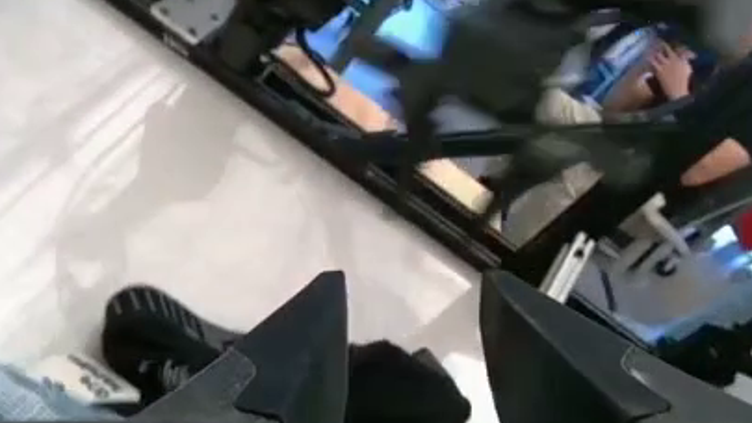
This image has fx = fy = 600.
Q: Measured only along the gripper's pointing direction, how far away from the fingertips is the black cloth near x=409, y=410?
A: About 201 mm along the axis.
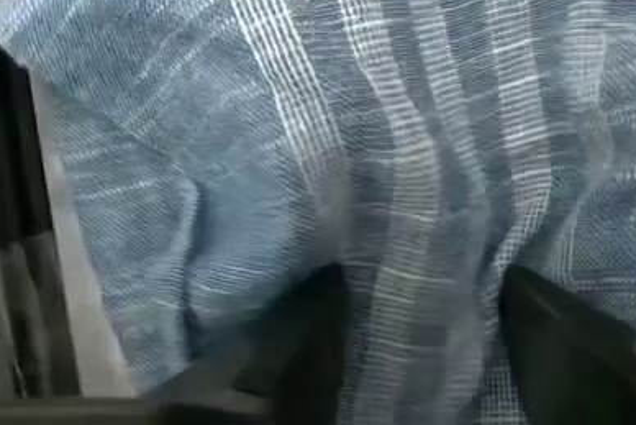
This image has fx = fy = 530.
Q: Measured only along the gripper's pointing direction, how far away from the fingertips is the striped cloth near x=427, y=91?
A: About 11 mm along the axis.
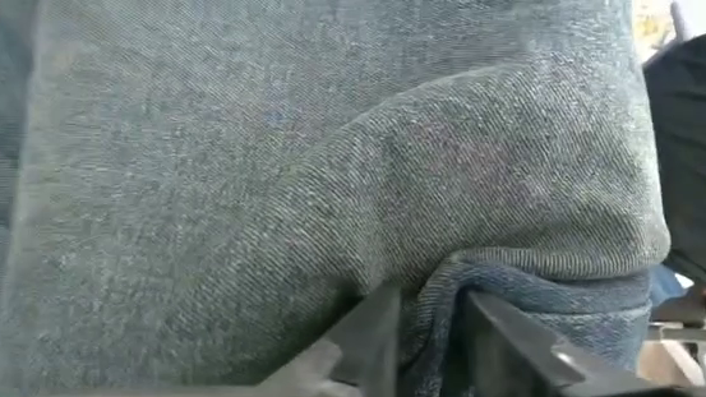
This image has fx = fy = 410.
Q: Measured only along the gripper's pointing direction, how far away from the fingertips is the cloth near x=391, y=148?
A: About 7 mm along the axis.
